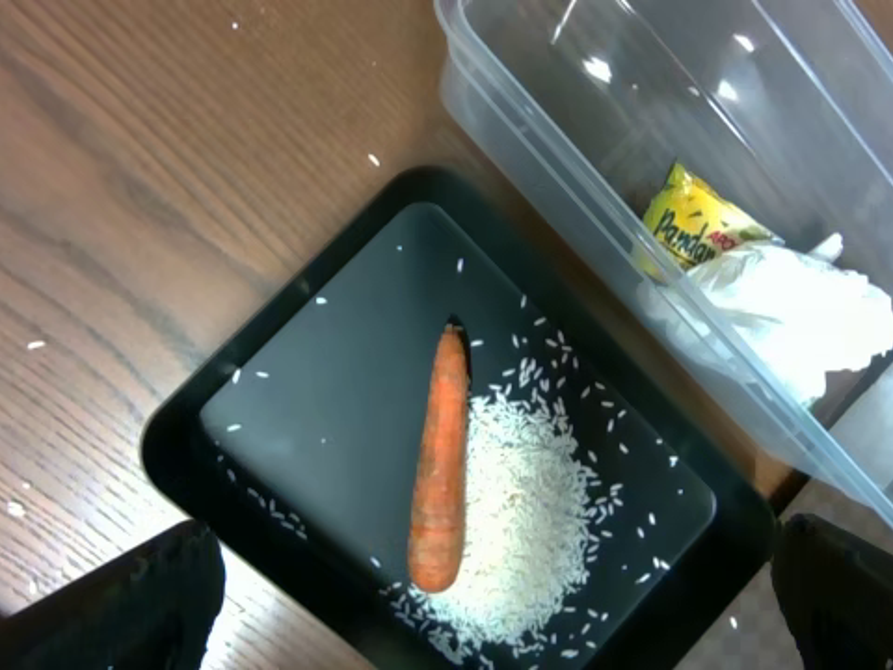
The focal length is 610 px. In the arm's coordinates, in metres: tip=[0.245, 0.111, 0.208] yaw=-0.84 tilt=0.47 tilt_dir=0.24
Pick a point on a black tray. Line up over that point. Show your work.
Black tray: at (315, 458)
Going straight down, the gripper lands at: (390, 381)
Gap right in the picture ≈ -0.036 m
Gap up in the picture ≈ -0.039 m
Picture right, in the arm's axes = (cos(yaw), sin(yaw)) = (cos(-0.84), sin(-0.84)) = (0.667, -0.745)
Picture up, in the arm's axes = (-sin(yaw), cos(yaw)) = (0.745, 0.667)
Move = gap right × picture right + gap up × picture up = -0.036 × (0.667, -0.745) + (-0.039) × (0.745, 0.667) = (-0.053, 0.001) m
New position = tip + move = (0.245, 0.111) + (-0.053, 0.001) = (0.192, 0.112) m
Distance to move = √((-0.053)² + 0.001²) = 0.053 m
Already lined up (within 0.02 m)? 0.053 ≥ 0.02, so no
